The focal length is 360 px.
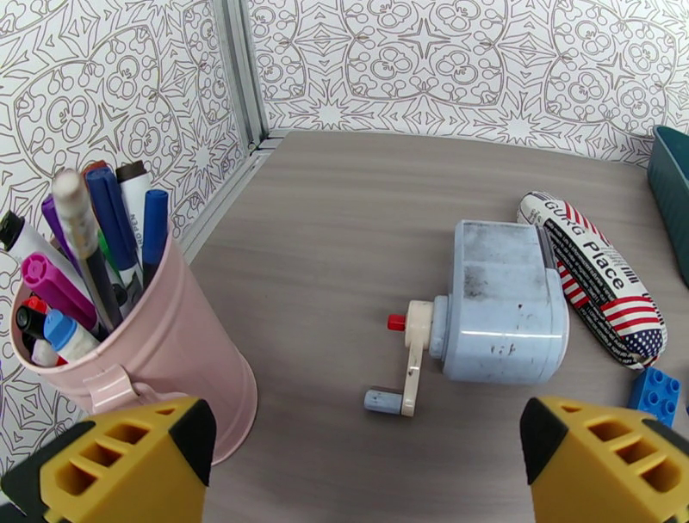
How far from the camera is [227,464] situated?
159 millimetres

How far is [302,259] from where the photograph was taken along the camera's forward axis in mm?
270

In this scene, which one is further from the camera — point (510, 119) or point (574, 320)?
point (510, 119)

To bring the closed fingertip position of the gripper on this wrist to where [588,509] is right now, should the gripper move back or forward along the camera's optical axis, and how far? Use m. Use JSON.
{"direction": "back", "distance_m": 0.041}

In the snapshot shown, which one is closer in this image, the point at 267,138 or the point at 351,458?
the point at 351,458

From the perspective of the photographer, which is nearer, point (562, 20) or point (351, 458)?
point (351, 458)

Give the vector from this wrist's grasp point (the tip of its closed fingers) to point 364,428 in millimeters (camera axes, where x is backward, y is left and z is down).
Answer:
(-84, -3, 41)

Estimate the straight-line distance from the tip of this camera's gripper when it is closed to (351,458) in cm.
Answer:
9.0

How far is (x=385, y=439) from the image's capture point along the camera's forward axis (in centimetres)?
17.0

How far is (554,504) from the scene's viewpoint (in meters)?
0.06

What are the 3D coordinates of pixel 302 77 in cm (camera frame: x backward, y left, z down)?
(-41.4, 6.4, -22.8)

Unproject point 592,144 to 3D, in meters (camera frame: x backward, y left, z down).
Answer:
(-0.363, -0.304, -0.144)

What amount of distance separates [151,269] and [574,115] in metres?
0.45

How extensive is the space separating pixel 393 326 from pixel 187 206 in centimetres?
28.1

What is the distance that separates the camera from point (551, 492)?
6.6 centimetres

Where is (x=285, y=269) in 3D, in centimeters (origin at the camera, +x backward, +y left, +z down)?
(-26.2, 5.0, 0.8)

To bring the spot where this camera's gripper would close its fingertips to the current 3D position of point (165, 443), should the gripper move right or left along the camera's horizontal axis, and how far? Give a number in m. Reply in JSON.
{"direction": "left", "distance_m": 0.046}

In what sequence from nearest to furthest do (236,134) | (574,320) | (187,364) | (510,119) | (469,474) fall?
(187,364) < (469,474) < (574,320) < (510,119) < (236,134)

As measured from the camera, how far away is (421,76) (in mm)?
374

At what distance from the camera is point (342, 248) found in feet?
0.91

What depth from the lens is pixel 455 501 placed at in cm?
14.1

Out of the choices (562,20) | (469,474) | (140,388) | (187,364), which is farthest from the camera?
(562,20)

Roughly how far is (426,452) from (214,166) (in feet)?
1.25

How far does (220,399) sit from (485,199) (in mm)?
269

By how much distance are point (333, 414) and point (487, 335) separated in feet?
0.30

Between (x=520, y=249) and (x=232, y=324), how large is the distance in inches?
7.24

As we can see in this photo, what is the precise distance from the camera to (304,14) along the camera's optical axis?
13.72 inches
